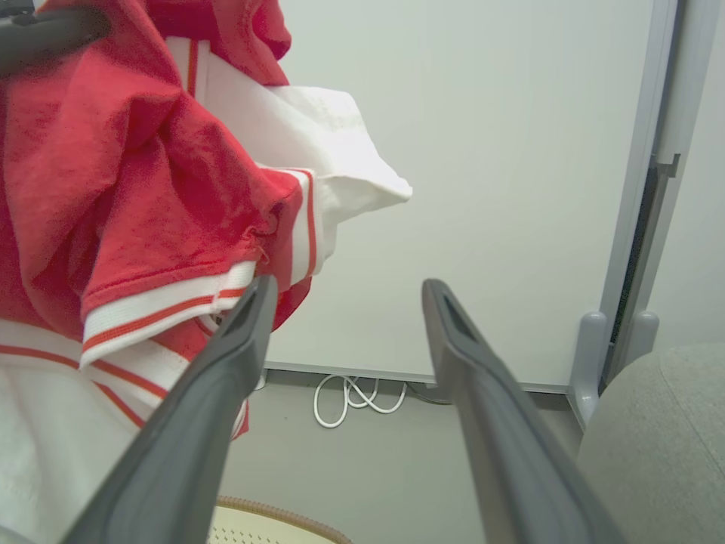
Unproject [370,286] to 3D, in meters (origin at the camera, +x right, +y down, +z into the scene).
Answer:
(0.014, 0.027, 0.699)

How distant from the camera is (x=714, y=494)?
25.0 cm

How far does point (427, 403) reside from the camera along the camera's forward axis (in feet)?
2.624

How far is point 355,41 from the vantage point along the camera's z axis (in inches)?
21.21

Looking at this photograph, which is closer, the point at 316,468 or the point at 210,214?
the point at 210,214

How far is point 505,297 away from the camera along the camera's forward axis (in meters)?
0.657

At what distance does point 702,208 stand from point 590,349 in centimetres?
28.0

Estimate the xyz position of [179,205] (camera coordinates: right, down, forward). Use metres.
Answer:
(-0.065, -0.024, 0.130)

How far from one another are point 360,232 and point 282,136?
0.506 m

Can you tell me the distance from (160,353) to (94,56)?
0.107 meters

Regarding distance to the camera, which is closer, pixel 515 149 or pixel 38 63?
pixel 38 63

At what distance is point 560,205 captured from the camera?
577mm

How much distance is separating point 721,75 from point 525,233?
321mm

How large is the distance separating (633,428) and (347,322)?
1.603 ft

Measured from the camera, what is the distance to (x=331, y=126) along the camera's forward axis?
160mm

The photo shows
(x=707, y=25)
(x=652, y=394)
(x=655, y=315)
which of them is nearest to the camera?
(x=652, y=394)

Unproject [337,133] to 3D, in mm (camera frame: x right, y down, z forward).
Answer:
(-11, -60, 160)

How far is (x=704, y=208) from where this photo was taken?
21.41 inches

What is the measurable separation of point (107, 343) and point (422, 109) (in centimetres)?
54.9

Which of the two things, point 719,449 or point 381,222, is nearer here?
point 719,449

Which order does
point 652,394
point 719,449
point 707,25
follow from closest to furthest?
point 719,449 → point 652,394 → point 707,25

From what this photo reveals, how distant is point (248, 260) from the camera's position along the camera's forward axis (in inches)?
5.32

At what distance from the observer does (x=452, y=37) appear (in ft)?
1.685
